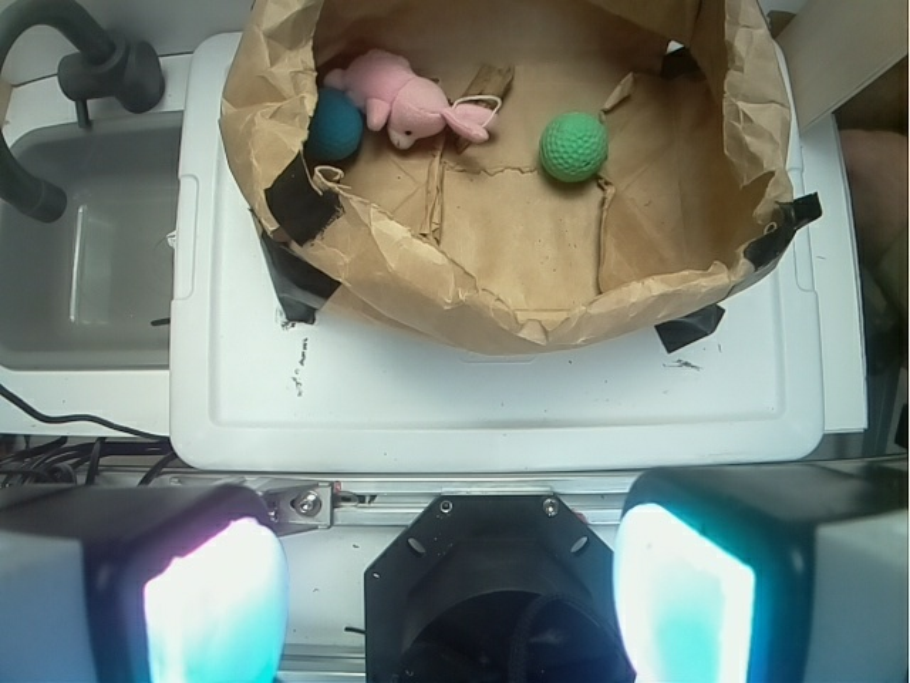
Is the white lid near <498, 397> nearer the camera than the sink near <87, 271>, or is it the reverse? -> The white lid.
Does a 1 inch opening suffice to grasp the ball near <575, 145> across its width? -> No.
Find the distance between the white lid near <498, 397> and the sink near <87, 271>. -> 12.5 inches.
